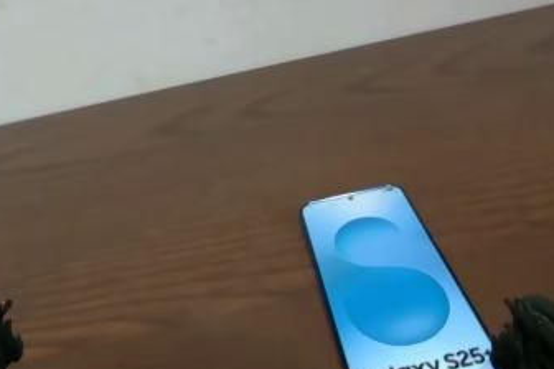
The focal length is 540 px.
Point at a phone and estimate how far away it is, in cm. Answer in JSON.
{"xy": [408, 326], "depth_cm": 27.6}
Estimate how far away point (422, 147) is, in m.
0.43
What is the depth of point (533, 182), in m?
0.37
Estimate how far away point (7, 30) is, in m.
0.56
